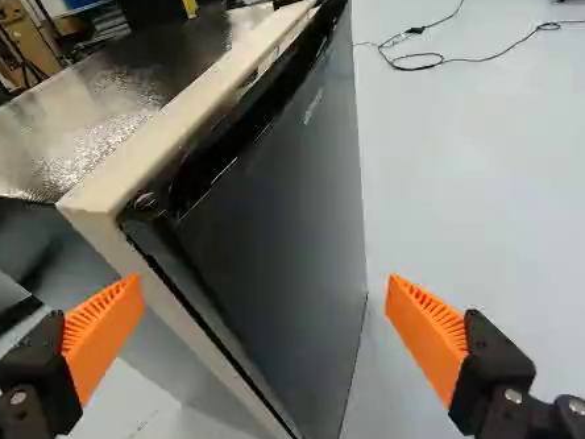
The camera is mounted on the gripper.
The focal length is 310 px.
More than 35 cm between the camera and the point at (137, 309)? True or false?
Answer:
False
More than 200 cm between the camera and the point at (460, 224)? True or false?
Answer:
False
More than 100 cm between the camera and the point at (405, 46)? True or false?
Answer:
True
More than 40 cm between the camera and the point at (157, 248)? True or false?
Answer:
False
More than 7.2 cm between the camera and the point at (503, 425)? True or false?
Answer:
True
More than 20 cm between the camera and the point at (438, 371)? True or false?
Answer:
False
